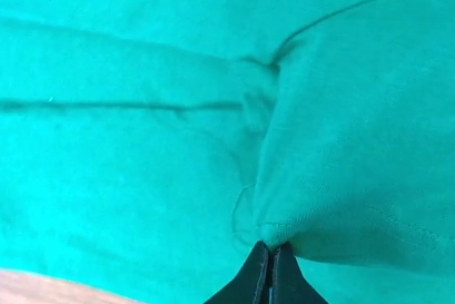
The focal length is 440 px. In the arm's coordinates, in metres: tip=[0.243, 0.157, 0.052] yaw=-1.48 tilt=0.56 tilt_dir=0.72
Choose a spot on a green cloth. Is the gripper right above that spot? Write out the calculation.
Green cloth: pixel (407, 101)
Where the gripper would land: (298, 217)
Error right in the image ≈ 0.037 m
Error up in the image ≈ 0.047 m
Image right, in the arm's axes = (cos(yaw), sin(yaw)) = (cos(-1.48), sin(-1.48)) = (0.091, -0.996)
Image up, in the arm's axes = (-sin(yaw), cos(yaw)) = (0.996, 0.091)
Move = error right × image right + error up × image up = 0.037 × (0.091, -0.996) + 0.047 × (0.996, 0.091) = (0.050, -0.033) m
New position = tip + move = (0.243, 0.157) + (0.050, -0.033) = (0.293, 0.124) m
Distance to move = √(0.050² + (-0.033)²) = 0.060 m
Lined up (within 0.02 m)? 0.060 ≥ 0.02, so no
